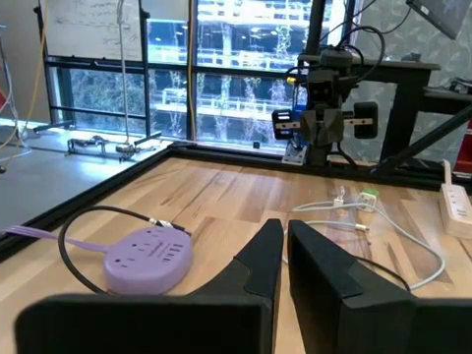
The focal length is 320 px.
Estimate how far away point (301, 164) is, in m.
0.780
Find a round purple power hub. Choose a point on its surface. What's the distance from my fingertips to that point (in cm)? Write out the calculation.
Where the fingertips would meet: pixel (284, 236), depth ≈ 11.0 cm
Round purple power hub: pixel (148, 259), depth ≈ 35.6 cm
Ahead = object depth - fingertip depth = 35.6 - 11.0 = 24.6 cm
Right of the fingertips ≈ -12.9 cm
Down from the fingertips ≈ 6.9 cm
Straight-line distance = √(ahead² + right² + down²) = √(24.6² + (-12.9)² + 6.9²) = 28.6 cm
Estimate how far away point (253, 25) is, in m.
2.941
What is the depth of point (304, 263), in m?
0.080
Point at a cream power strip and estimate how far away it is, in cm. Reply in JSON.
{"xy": [459, 217], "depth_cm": 52.2}
